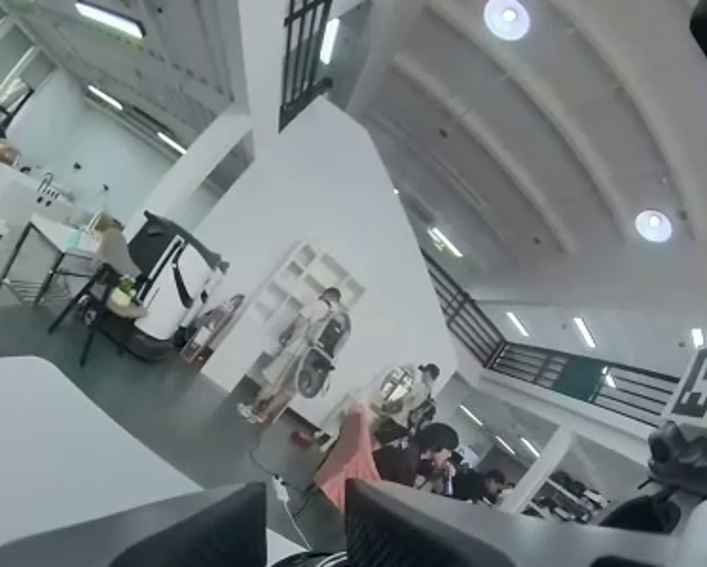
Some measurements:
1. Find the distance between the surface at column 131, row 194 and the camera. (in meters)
5.24 meters
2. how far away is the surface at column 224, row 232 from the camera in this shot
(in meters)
3.37 meters
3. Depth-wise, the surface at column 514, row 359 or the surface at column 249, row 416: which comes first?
The surface at column 249, row 416
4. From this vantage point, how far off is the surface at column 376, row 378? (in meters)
3.77 meters
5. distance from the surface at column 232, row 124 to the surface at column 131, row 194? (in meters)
4.47 meters
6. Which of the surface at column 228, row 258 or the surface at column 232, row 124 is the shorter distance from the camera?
The surface at column 232, row 124
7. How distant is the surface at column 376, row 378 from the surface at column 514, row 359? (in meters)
3.70 meters
